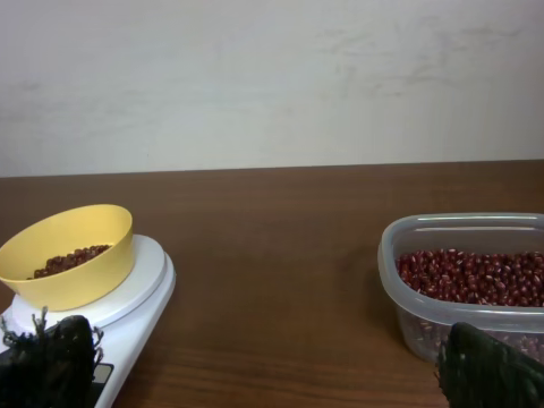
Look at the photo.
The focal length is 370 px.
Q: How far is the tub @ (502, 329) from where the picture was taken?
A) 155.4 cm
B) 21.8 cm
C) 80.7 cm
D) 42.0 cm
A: B
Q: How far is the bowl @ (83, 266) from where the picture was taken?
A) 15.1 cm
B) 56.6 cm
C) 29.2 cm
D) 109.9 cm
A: C
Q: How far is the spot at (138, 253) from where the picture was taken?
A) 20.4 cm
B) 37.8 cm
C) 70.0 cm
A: B
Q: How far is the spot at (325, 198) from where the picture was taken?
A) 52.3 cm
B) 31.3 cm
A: A
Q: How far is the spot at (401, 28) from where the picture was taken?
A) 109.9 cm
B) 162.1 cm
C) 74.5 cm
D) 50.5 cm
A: D
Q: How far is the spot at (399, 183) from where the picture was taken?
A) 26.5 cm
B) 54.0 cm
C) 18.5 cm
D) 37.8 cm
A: B
